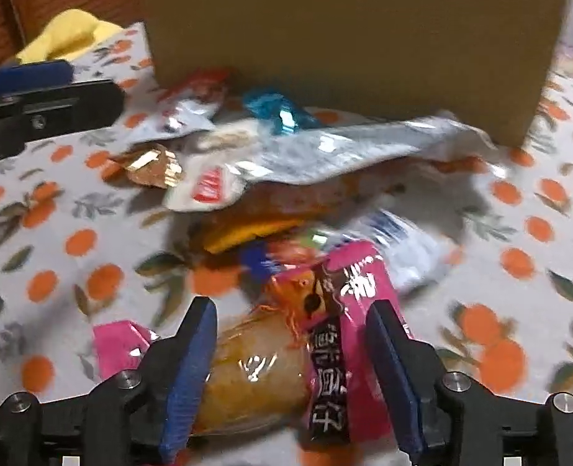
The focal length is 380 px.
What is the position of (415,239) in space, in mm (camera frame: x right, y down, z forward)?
(58, 3, 166)

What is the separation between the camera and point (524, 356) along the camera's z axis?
140 millimetres

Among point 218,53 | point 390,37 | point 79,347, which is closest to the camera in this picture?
point 79,347

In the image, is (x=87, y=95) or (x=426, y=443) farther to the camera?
(x=87, y=95)

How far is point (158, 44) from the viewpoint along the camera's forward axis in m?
0.272

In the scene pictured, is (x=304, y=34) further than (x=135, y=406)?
Yes

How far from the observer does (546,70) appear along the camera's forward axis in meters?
0.180

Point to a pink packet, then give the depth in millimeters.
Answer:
(344, 350), 119 millimeters

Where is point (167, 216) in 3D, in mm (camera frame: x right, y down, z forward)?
(-67, -9, 208)

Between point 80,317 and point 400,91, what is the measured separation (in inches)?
9.26

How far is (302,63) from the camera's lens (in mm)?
246

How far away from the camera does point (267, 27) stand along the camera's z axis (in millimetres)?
231

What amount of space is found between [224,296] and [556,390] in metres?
0.158

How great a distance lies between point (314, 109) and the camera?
0.889 ft

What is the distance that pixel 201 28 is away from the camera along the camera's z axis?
0.817 ft

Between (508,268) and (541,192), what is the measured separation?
0.238 ft

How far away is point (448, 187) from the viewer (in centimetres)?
21.0

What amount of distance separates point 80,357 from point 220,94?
201mm
